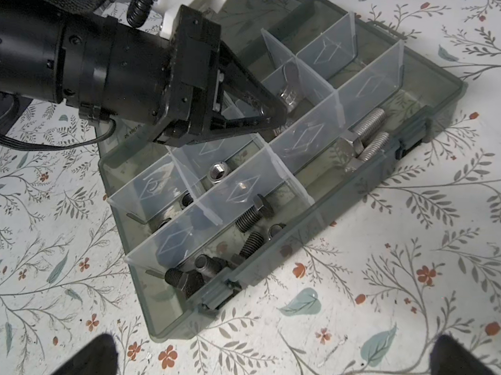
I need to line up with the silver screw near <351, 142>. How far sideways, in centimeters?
7.1 to the right
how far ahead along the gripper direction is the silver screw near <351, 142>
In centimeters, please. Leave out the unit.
19.5
